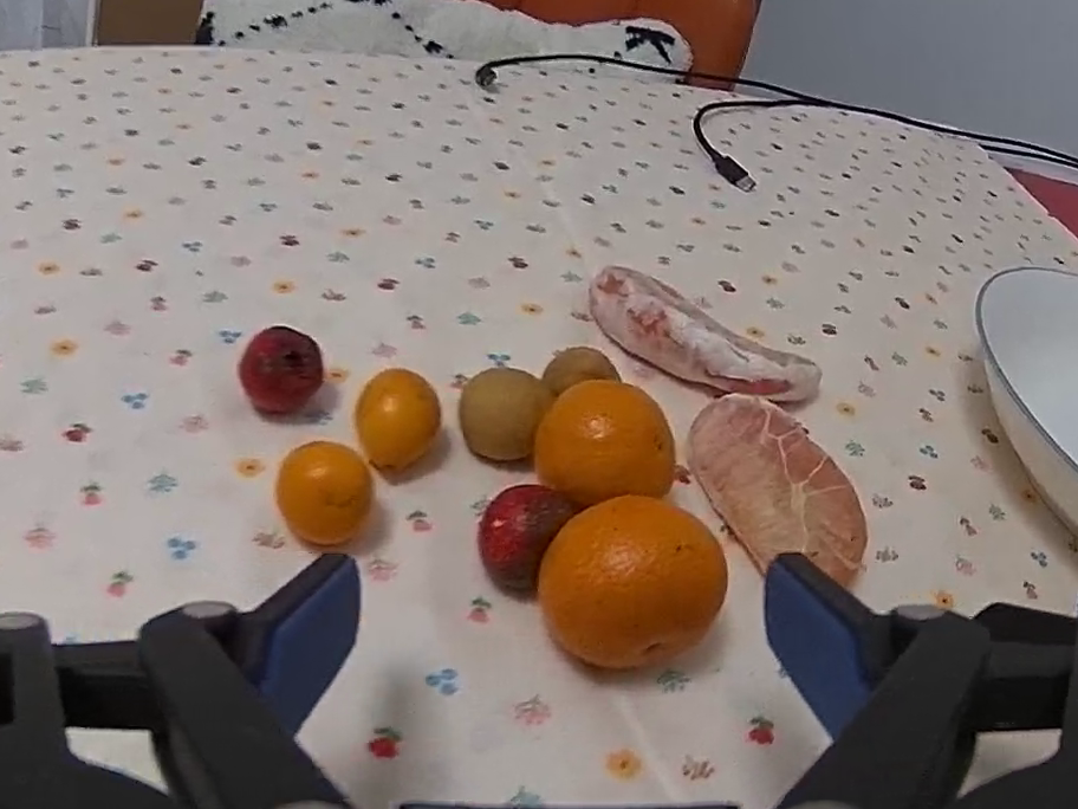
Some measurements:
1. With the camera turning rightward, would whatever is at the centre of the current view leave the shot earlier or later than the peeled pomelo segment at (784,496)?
earlier
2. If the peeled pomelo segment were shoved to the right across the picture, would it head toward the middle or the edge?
the edge
